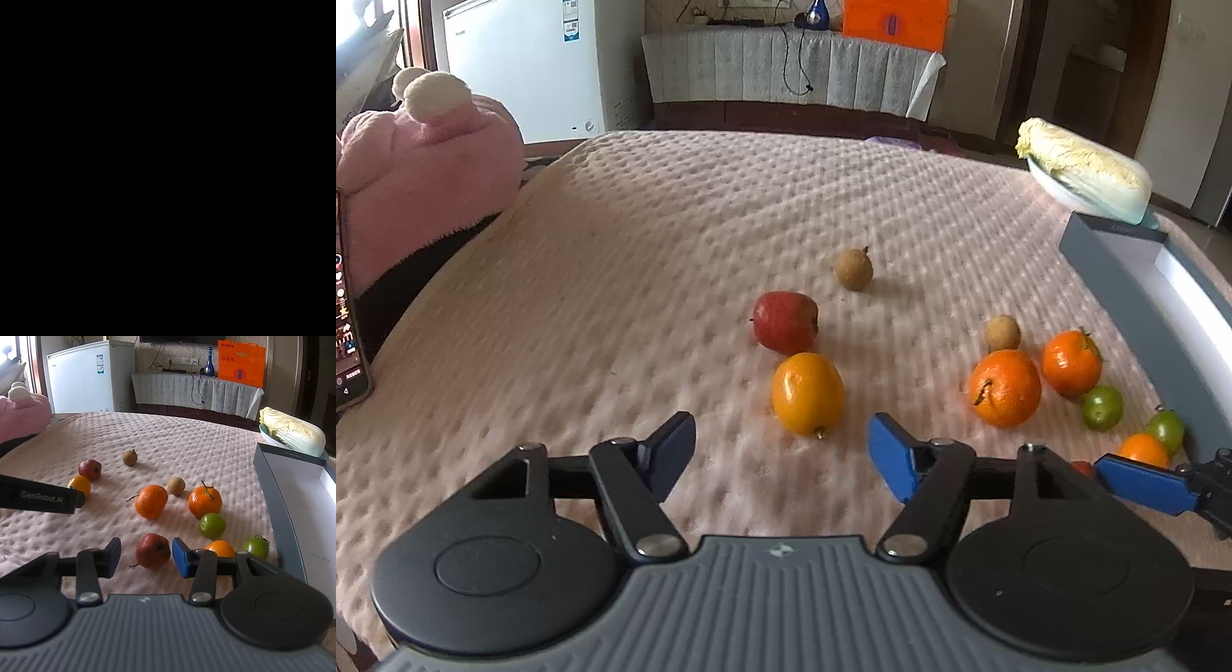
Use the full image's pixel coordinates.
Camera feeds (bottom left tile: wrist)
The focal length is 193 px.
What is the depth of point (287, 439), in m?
0.352
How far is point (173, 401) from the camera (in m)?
1.659
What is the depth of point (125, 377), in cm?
171.0
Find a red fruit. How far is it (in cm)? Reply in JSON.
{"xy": [152, 551], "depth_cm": 15.9}
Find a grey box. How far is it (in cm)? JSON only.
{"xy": [270, 480], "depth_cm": 22.3}
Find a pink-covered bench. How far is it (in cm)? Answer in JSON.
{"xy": [169, 439], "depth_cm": 39.7}
